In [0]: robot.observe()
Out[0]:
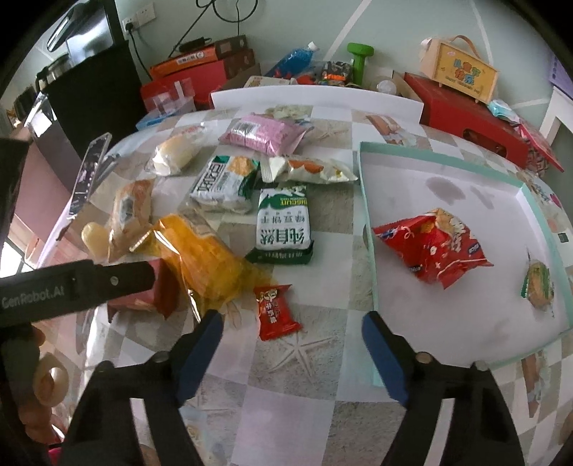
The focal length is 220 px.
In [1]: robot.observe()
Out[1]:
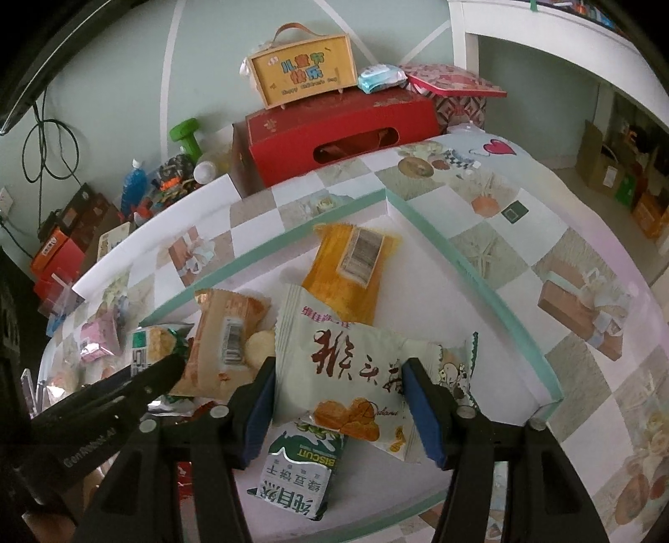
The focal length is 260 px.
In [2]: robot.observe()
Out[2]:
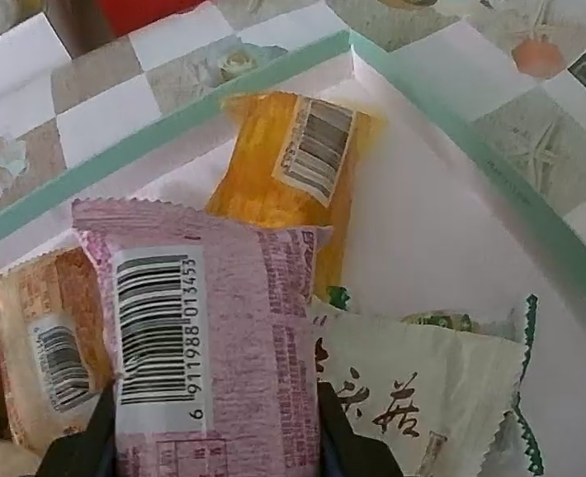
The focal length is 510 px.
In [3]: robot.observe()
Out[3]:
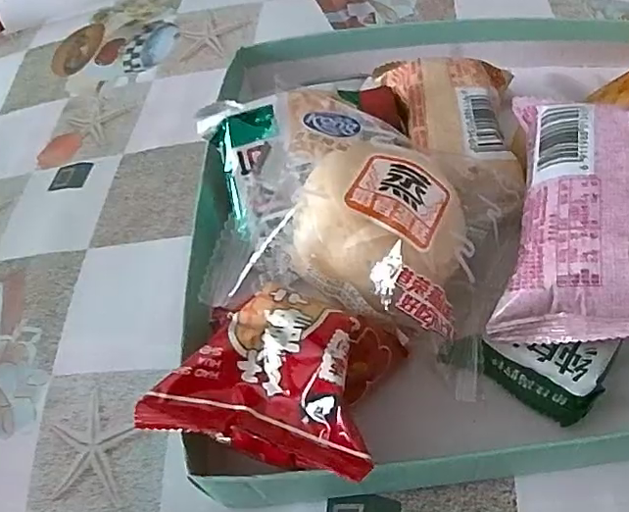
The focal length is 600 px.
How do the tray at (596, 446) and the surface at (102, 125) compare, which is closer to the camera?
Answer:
The tray at (596, 446).
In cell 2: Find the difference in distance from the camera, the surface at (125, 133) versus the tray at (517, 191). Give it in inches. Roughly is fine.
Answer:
Around 3 inches.
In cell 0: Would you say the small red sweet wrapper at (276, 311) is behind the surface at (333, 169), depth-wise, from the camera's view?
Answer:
No.
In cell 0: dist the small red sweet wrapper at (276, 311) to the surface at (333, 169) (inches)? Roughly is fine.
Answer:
Around 5 inches.
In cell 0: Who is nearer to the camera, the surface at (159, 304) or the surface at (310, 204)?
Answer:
The surface at (159, 304).
